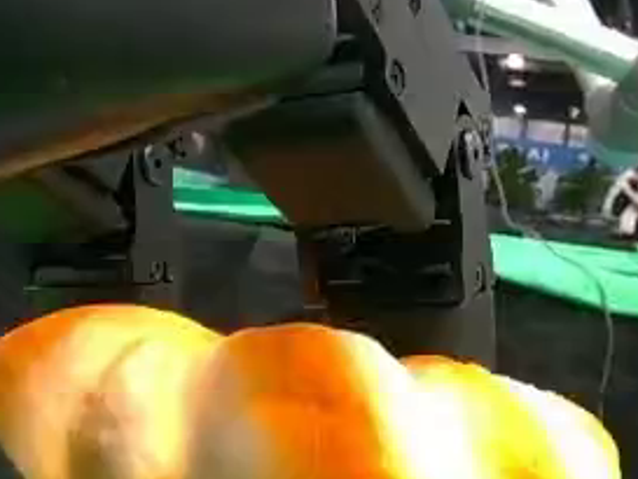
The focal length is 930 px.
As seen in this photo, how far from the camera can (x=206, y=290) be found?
95.2cm

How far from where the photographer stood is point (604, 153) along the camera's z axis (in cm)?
162.9

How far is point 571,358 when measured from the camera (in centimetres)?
86.6

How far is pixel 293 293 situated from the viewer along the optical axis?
0.94 metres

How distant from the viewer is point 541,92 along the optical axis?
5348 mm

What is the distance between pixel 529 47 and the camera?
4.996 ft
